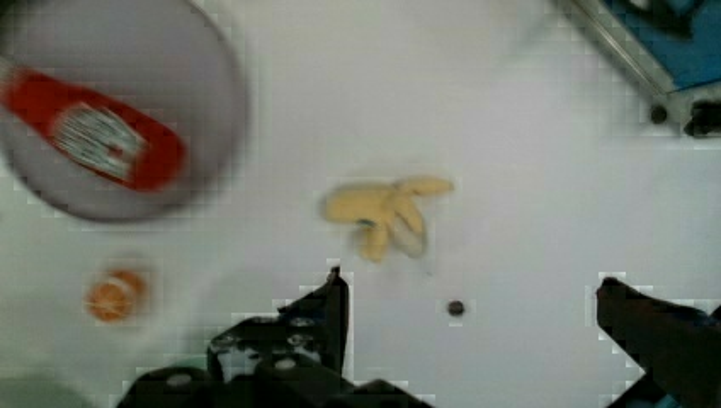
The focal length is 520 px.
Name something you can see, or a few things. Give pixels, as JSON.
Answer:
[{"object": "banana", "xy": [386, 211]}]

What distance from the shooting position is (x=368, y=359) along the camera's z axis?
1.642ft

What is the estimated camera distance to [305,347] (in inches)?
4.36

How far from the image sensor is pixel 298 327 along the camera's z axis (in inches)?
4.74

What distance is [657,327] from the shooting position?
0.135m

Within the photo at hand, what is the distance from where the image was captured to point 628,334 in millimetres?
151

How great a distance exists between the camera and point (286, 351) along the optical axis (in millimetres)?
107

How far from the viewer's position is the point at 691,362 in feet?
0.397

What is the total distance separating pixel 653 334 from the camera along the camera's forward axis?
0.137 meters
